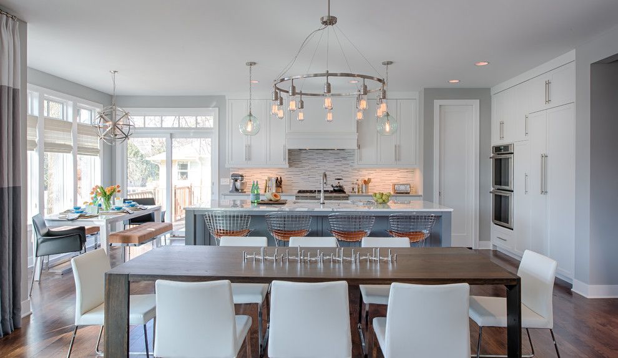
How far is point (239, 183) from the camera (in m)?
6.621
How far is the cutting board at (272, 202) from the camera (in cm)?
462.5
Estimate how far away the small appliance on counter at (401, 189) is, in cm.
652.0
